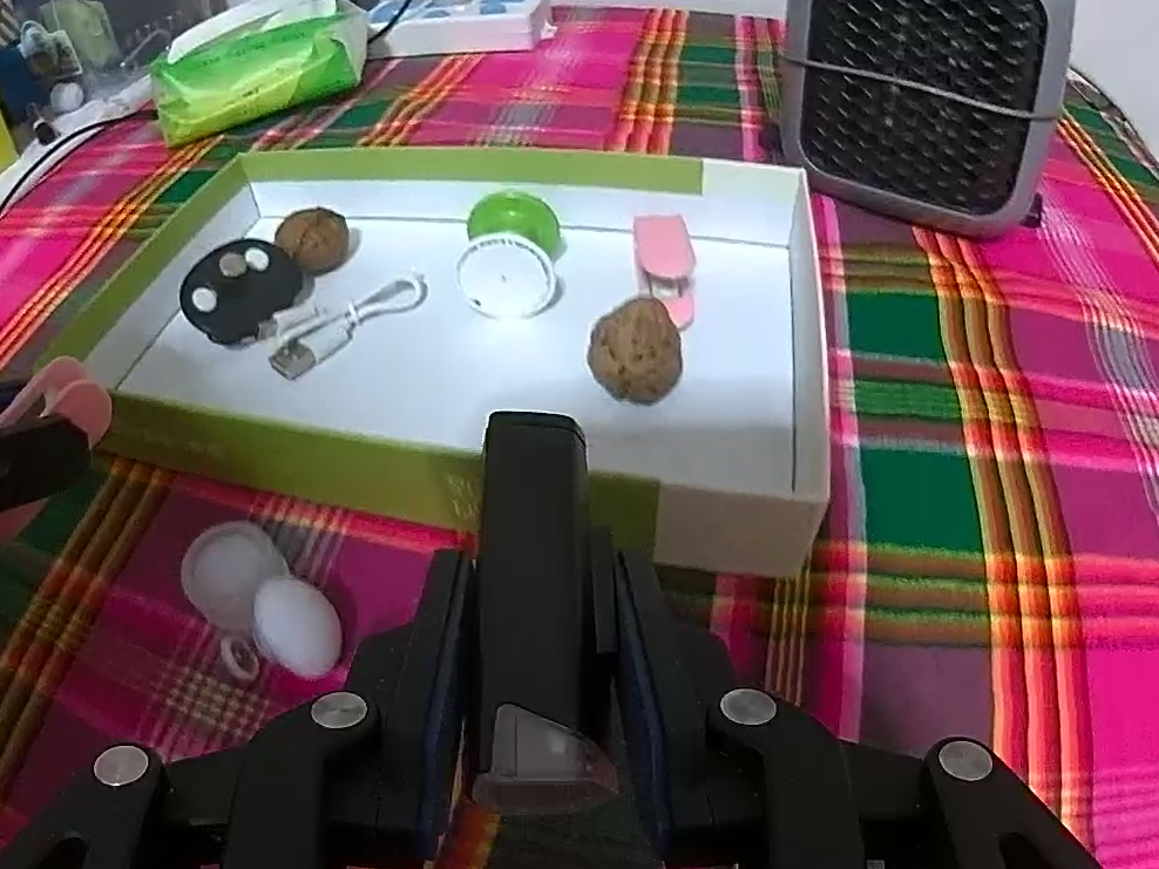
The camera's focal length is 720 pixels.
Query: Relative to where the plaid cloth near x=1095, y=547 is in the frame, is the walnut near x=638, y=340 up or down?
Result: up
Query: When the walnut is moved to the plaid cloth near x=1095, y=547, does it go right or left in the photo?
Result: right
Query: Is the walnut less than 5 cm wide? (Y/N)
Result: Y
